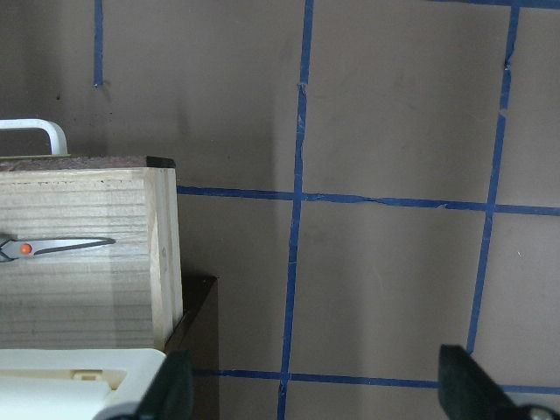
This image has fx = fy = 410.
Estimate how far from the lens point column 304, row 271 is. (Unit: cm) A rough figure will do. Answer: 51 cm
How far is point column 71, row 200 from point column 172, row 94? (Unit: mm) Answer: 175 mm
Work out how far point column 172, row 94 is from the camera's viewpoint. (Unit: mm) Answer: 483 mm
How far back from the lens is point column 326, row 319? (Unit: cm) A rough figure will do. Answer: 52 cm
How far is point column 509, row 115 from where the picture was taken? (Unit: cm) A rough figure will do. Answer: 48 cm
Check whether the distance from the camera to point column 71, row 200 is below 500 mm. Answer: Yes
